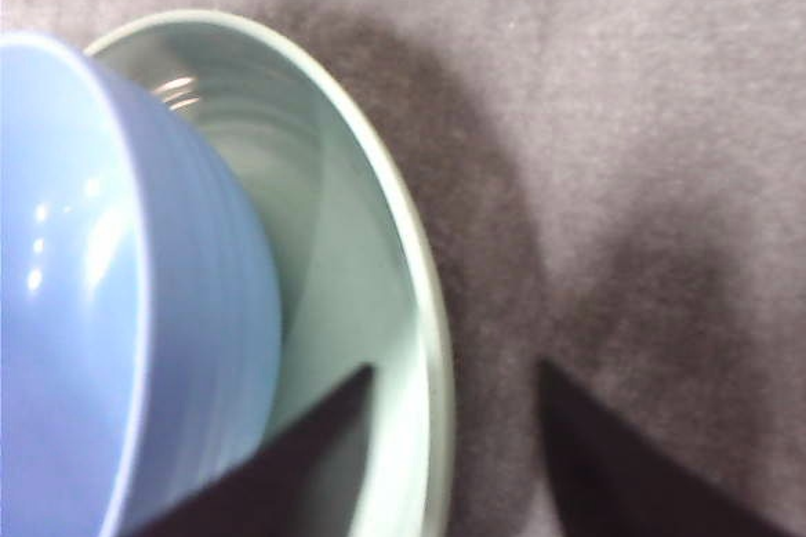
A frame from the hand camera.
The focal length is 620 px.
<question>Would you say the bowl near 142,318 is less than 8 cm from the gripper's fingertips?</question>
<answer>Yes.</answer>
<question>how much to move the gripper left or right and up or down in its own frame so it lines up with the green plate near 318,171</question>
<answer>Left: 3.7 cm, up: 2.6 cm.</answer>
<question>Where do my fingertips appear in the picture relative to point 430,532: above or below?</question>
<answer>Above.</answer>
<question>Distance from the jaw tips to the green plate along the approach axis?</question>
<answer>Approx. 6.0 cm.</answer>
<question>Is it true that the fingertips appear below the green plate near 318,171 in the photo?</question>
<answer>Yes.</answer>
